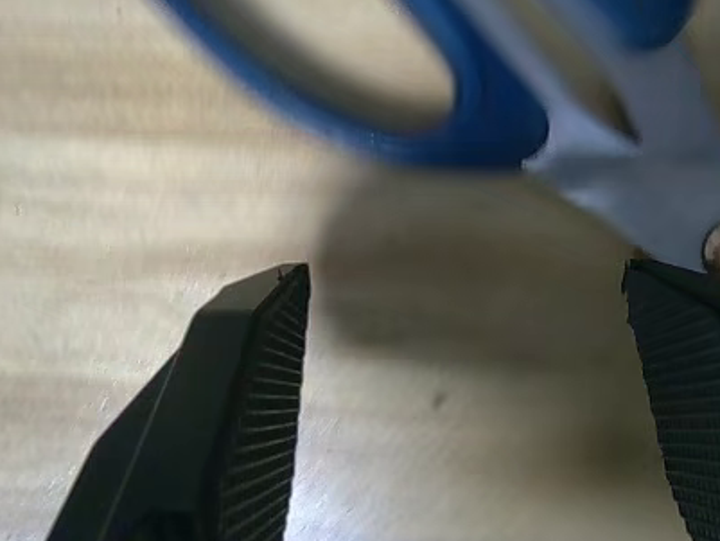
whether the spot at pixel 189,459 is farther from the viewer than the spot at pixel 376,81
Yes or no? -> No.
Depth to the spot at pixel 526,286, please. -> Close to 10.8 centimeters.
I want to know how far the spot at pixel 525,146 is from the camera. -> Around 10.3 centimeters.
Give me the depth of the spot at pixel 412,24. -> 10.8 centimeters, roughly.
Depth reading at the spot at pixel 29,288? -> Approximately 12.3 centimeters.
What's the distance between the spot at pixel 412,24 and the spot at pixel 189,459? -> Roughly 7.4 centimeters in a straight line.
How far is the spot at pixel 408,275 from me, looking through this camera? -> About 11.2 centimeters.
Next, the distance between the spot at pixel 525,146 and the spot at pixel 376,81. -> approx 2.6 centimeters
